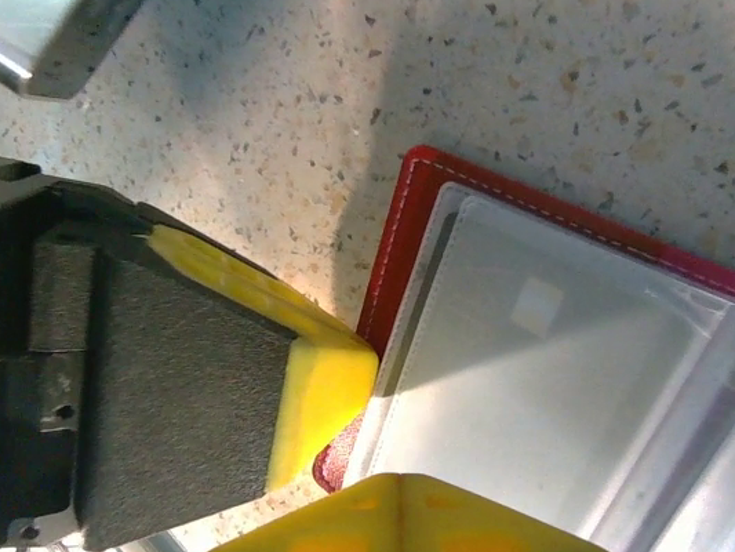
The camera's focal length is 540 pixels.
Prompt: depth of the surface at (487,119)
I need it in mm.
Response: 118mm

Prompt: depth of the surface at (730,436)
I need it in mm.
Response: 92mm

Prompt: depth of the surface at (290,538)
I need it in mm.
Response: 68mm

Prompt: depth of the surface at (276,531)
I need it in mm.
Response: 69mm

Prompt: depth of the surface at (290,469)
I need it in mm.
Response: 111mm

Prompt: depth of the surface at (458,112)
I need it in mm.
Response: 121mm

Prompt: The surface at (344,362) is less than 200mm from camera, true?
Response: yes

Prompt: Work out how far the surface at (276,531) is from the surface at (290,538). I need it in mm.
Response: 2mm

